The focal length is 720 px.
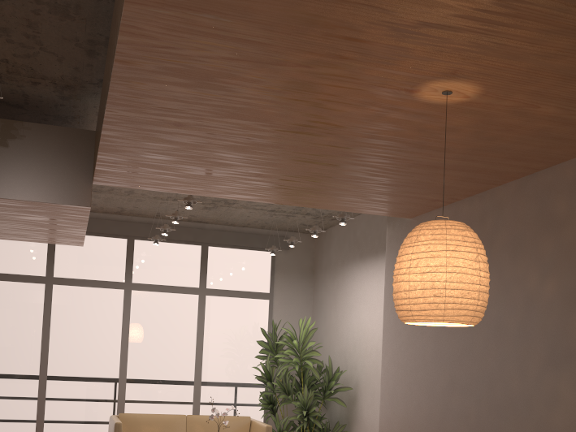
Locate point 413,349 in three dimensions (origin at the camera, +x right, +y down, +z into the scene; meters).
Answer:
(1.02, 1.07, 5.72)

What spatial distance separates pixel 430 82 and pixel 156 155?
1942mm

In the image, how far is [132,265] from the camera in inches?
380

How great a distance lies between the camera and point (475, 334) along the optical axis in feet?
16.1

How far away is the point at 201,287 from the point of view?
9877mm

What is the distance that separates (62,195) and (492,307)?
3138mm

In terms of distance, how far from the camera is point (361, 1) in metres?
2.54

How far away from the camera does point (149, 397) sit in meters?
9.41

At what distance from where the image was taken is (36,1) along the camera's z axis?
3.94 meters

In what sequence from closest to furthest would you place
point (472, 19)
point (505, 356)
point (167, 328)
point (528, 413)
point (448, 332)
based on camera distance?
point (472, 19) → point (528, 413) → point (505, 356) → point (448, 332) → point (167, 328)

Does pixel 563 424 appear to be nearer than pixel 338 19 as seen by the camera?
No

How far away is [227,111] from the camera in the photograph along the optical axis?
3671 mm

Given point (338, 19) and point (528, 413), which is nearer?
point (338, 19)

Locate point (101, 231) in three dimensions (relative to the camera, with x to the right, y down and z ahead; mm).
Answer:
(-2484, 201, 9579)

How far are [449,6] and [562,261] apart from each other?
83.9 inches

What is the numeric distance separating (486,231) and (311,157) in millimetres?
1399

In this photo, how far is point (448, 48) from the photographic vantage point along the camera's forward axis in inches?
113

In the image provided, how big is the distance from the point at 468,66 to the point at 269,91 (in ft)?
2.91

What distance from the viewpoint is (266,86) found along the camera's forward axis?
3323mm

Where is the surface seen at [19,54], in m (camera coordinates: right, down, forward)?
(-1.69, -1.00, 4.64)

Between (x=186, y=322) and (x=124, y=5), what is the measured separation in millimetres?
7480

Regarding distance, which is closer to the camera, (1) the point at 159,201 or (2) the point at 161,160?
(2) the point at 161,160

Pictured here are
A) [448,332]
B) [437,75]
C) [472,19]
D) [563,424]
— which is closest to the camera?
[472,19]
